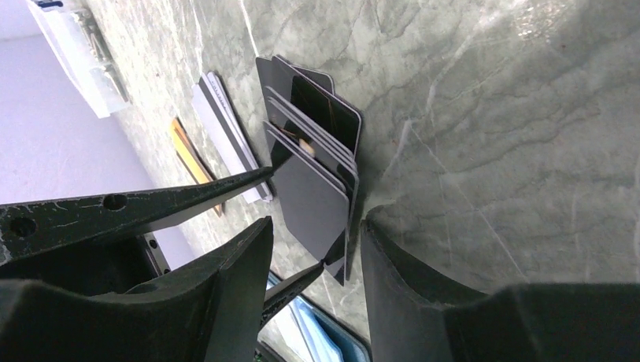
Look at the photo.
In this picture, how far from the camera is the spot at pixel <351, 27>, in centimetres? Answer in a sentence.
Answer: Seen from the camera, the spot at pixel <351, 27> lies at a depth of 10.6 centimetres.
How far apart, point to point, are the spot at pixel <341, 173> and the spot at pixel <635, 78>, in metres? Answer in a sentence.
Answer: Taking depth into account, the spot at pixel <341, 173> and the spot at pixel <635, 78> are 0.096 metres apart.
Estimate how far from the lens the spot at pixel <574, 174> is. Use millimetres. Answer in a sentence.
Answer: The z-distance from the camera to the spot at pixel <574, 174> is 74 millimetres.
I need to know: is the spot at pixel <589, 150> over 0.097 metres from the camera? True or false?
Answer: False
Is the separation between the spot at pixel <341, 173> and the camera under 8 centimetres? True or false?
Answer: False
